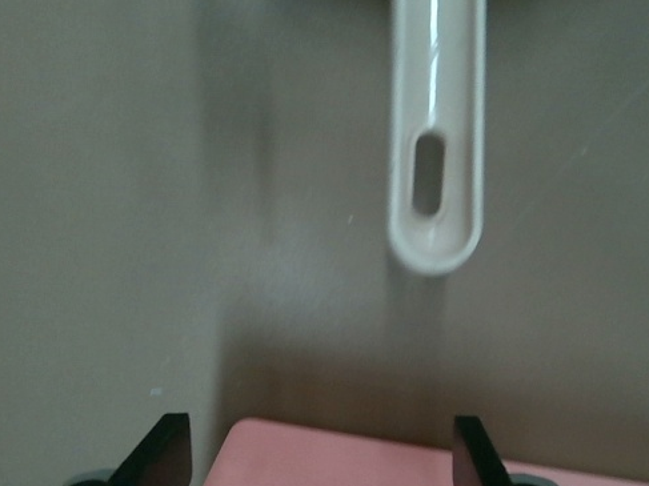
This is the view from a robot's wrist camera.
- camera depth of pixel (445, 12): 6.8 in
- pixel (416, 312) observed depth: 10.7 in
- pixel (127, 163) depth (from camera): 10.2 in
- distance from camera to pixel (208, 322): 11.0 in
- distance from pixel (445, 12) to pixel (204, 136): 5.1 in
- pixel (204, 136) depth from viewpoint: 10.0 in
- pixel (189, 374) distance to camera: 11.3 in
